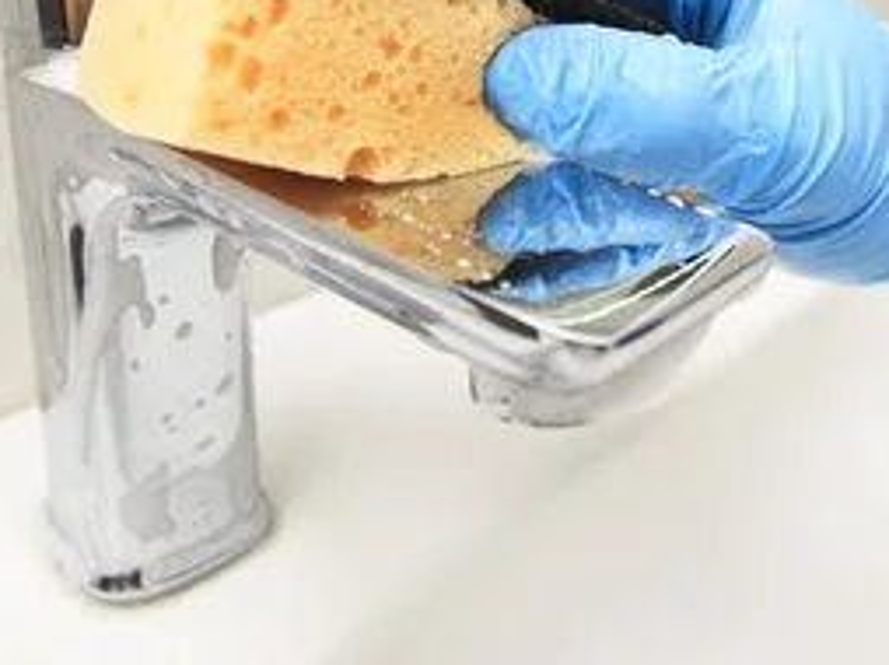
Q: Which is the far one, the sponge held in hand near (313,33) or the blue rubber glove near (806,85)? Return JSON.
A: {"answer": "blue rubber glove"}
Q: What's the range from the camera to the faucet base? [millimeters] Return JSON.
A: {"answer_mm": 297}
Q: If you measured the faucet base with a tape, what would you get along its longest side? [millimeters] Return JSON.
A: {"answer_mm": 47}
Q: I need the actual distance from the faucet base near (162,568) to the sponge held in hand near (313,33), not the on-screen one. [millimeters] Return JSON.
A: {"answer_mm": 147}
